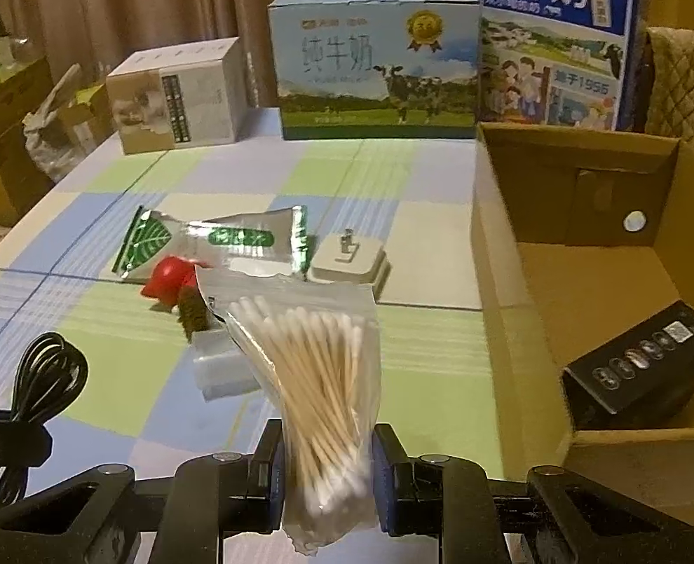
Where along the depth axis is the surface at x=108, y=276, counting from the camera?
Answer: 0.512 metres
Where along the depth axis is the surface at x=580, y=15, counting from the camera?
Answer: 0.552 metres
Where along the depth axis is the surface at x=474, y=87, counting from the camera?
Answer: 0.660 metres
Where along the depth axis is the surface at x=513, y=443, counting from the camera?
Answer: 0.292 metres
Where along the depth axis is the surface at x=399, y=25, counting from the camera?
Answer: 0.613 metres
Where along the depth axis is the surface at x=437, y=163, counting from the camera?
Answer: 0.654 metres
